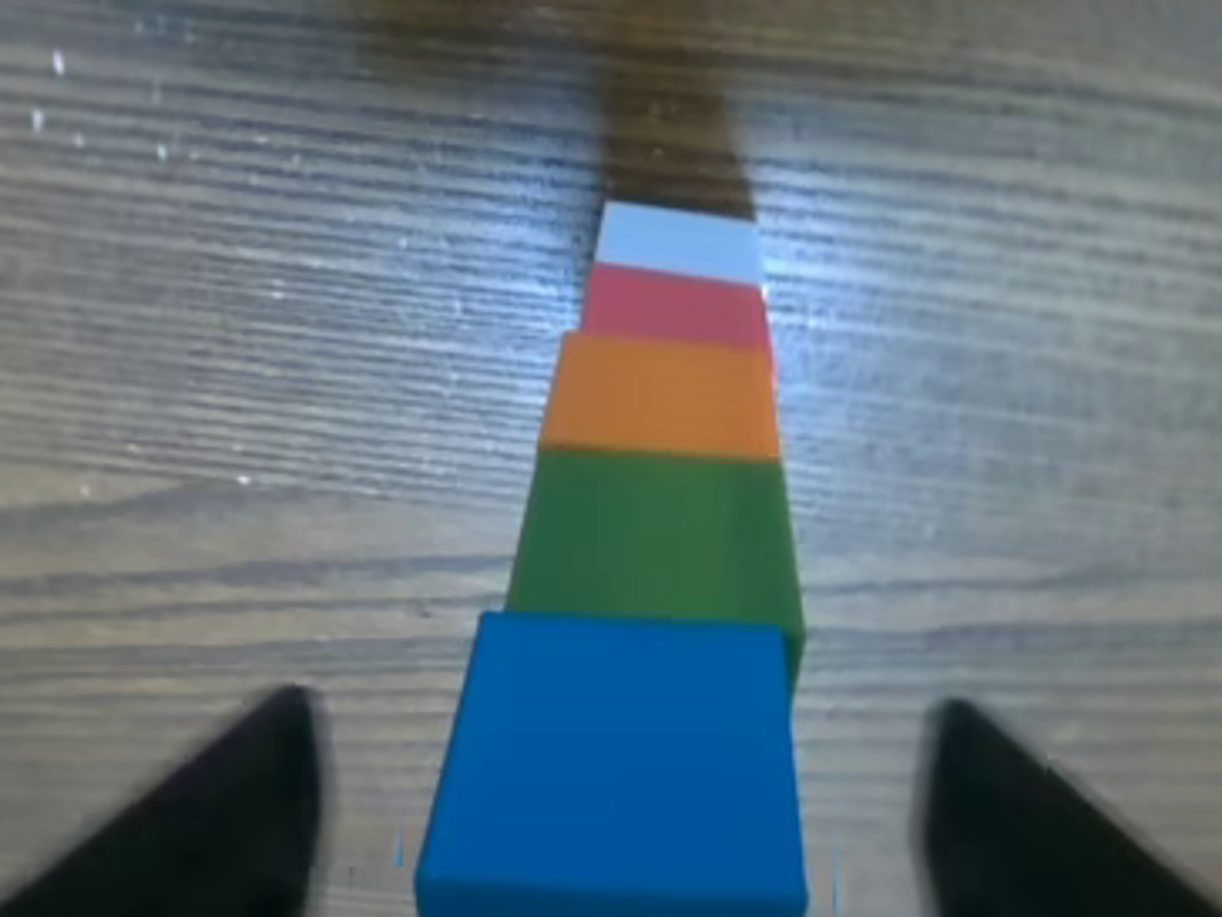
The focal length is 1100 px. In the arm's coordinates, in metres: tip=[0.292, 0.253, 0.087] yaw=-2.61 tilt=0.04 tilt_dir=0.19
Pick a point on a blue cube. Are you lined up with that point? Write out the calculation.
Blue cube: at (612, 838)
Where the gripper would land: (649, 308)
Offset right in the image ≈ 0.001 m
Offset up in the image ≈ 0.012 m, ignoring height (the point only appears below the landing spot because of the viewpoint)
Image right, in the arm's axes = (cos(yaw), sin(yaw)) = (cos(-2.61), sin(-2.61)) = (-0.862, -0.507)
Image up, in the arm's axes = (-sin(yaw), cos(yaw)) = (0.507, -0.862)
Move = offset right × image right + offset up × image up = 0.001 × (-0.862, -0.507) + 0.012 × (0.507, -0.862) = (0.005, -0.011) m
Goal = tip + move = (0.292, 0.253) + (0.005, -0.011) = (0.297, 0.242) m
Length of the move = √(0.005² + (-0.011)²) = 0.012 m
Lined up (within 0.02 m)? 0.012 < 0.02, so yes
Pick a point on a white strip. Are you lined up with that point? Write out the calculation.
White strip: at (679, 243)
Where the gripper would land: (649, 308)
Offset right in the image ≈ 0.005 m
Offset up in the image ≈ 0.017 m
Image right, in the arm's axes = (cos(yaw), sin(yaw)) = (cos(-2.61), sin(-2.61)) = (-0.862, -0.507)
Image up, in the arm's axes = (-sin(yaw), cos(yaw)) = (0.507, -0.862)
Move = offset right × image right + offset up × image up = 0.005 × (-0.862, -0.507) + 0.017 × (0.507, -0.862) = (0.004, -0.017) m
Goal = tip + move = (0.292, 0.253) + (0.004, -0.017) = (0.296, 0.236) m
Length of the move = √(0.004² + (-0.017)²) = 0.017 m
Lined up (within 0.02 m)? 0.017 < 0.02, so yes
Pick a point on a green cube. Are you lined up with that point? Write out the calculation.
Green cube: at (659, 542)
Where the gripper would land: (649, 308)
Offset right in the image ≈ 0.004 m
Offset up in the image ≈ 0.015 m, ignoring height (the point only appears below the landing spot because of the viewpoint)
Image right, in the arm's axes = (cos(yaw), sin(yaw)) = (cos(-2.61), sin(-2.61)) = (-0.862, -0.507)
Image up, in the arm's axes = (-sin(yaw), cos(yaw)) = (0.507, -0.862)
Move = offset right × image right + offset up × image up = 0.004 × (-0.862, -0.507) + 0.015 × (0.507, -0.862) = (0.004, -0.015) m
Goal = tip + move = (0.292, 0.253) + (0.004, -0.015) = (0.296, 0.238) m
Length of the move = √(0.004² + (-0.015)²) = 0.016 m
Lined up (within 0.02 m)? 0.016 < 0.02, so yes
